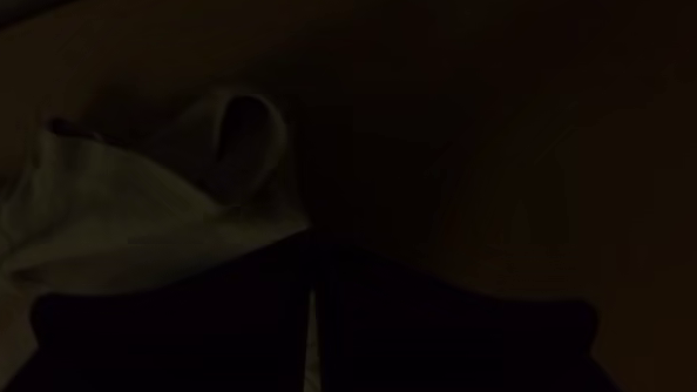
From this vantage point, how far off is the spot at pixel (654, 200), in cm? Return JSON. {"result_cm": 16.6}
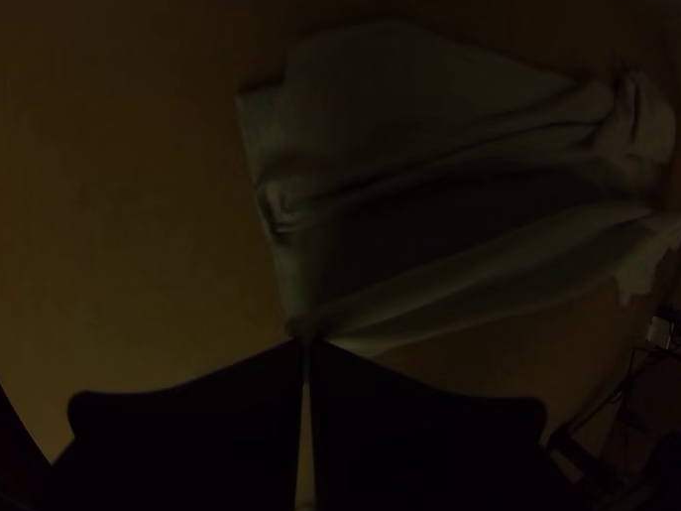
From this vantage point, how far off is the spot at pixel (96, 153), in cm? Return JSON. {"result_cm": 16.8}
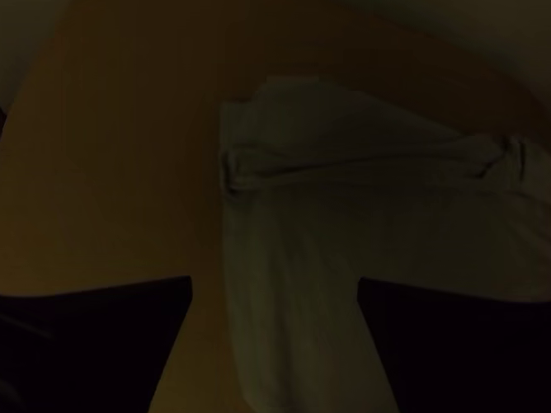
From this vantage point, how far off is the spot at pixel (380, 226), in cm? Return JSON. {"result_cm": 26.0}
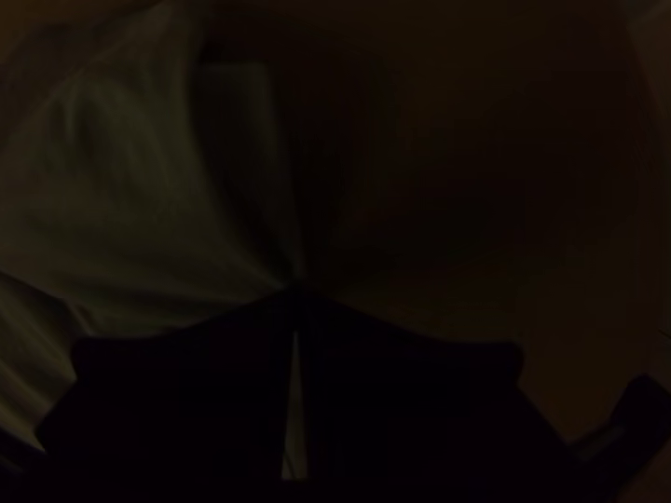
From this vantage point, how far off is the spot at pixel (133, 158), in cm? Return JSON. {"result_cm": 8.6}
